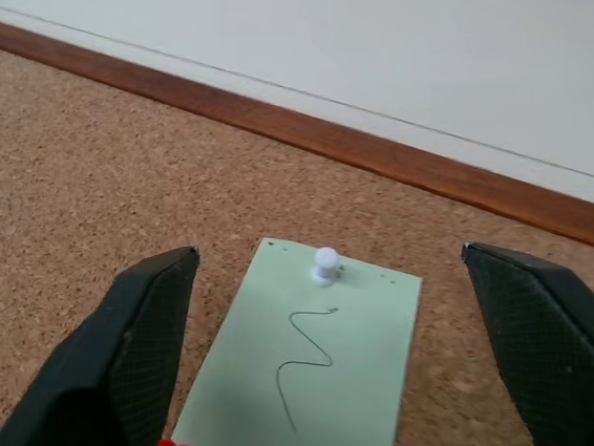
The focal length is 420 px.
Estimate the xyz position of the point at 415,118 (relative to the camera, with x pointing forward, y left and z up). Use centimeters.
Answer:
(18.9, -5.4, 4.8)

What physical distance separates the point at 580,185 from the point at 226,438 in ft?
0.529

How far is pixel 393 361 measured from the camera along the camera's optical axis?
0.358ft

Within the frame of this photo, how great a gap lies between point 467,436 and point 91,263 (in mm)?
115

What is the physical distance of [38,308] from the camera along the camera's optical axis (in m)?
0.118

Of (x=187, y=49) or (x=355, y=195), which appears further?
(x=187, y=49)

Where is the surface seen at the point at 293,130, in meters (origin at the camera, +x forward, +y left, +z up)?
(0.164, 0.002, 0.037)

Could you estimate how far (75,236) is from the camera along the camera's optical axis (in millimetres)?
133

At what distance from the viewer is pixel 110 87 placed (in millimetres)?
185

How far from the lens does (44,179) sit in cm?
14.9

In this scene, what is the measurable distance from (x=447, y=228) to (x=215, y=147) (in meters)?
0.090

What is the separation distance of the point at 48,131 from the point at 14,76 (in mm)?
52

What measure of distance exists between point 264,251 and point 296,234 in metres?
0.012

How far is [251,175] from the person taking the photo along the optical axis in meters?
0.151

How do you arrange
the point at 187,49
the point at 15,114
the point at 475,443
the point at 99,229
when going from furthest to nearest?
the point at 187,49 → the point at 15,114 → the point at 99,229 → the point at 475,443

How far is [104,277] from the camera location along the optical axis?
124mm

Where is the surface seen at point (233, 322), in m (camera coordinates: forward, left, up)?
(0.115, 0.018, -0.028)

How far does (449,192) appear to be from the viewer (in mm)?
145

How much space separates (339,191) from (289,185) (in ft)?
0.059

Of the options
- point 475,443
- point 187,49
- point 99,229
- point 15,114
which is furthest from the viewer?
point 187,49

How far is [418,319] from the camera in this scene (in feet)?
0.385

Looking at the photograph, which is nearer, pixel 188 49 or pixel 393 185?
pixel 393 185
